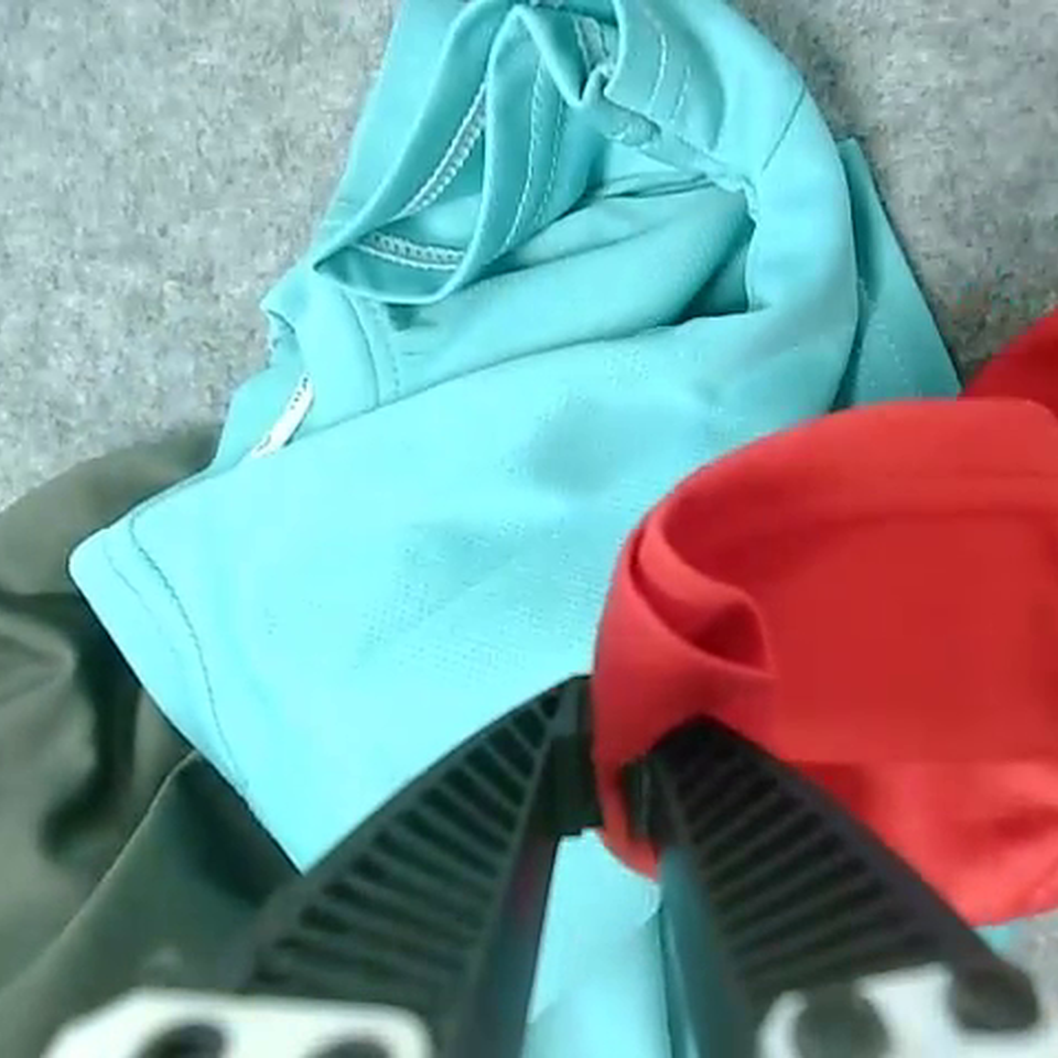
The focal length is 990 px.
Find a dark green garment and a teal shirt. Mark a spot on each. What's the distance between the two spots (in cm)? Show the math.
Dark green garment: at (69, 838), depth ≈ 20.7 cm
Teal shirt: at (523, 441), depth ≈ 18.7 cm
Gap in the image plane ≈ 12.6 cm
Depth gap = 20.7 - 18.7 = 2.0 cm
Straight-line distance = √(gap in the image plane² + depth gap²) = √(12.6² + 2.0²) = 12.8 cm
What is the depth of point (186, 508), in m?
0.201
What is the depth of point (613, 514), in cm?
19.5
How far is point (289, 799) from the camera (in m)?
0.200
